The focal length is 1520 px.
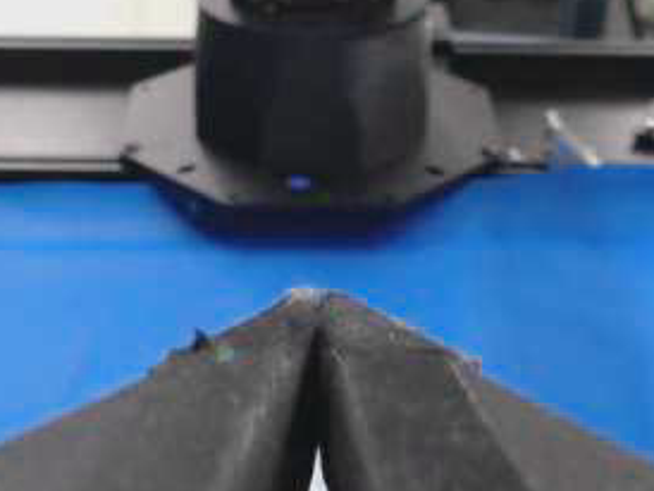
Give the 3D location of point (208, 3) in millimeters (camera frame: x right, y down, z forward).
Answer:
(-62, -127, 799)

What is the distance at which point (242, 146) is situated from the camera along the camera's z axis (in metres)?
0.813

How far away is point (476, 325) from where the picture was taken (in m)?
0.710

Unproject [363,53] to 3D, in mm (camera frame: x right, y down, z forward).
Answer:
(19, -98, 777)

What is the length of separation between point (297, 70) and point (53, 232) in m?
0.151

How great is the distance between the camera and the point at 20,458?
7.9cm

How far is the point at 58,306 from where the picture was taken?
0.721m

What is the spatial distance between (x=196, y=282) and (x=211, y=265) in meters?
0.018

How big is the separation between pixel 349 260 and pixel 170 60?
251 millimetres

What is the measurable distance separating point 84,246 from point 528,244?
227 millimetres

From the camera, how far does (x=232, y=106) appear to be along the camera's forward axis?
80.3cm

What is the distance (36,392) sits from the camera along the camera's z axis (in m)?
0.658

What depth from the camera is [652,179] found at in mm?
828

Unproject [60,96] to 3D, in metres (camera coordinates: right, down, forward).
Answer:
(-0.165, -0.092, 0.939)

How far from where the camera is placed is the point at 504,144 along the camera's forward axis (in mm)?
883

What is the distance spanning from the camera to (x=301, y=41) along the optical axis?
2.521 ft
